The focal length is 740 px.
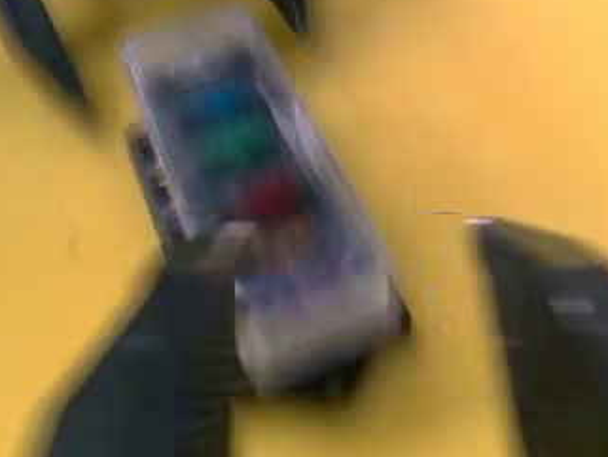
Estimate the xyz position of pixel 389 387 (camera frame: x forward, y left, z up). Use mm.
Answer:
(190, -21, -39)

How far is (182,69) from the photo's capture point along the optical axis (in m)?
0.203

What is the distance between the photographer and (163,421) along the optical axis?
2.56 inches

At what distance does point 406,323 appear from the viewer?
190mm

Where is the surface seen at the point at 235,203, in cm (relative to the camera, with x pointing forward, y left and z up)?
(18.3, 1.7, 0.6)

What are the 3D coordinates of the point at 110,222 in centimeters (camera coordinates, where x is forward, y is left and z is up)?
(22.3, 5.8, 0.2)

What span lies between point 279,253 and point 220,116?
42 mm

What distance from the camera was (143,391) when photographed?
2.67 inches

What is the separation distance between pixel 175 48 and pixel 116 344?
0.490 feet

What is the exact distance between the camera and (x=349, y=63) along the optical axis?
247mm

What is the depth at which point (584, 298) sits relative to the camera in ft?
0.247

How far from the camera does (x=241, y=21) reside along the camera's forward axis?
0.693 ft

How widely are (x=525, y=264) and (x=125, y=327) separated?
0.143 feet

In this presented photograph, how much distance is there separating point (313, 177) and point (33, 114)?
0.372ft

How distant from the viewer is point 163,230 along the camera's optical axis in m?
0.201

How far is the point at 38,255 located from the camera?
0.219 meters
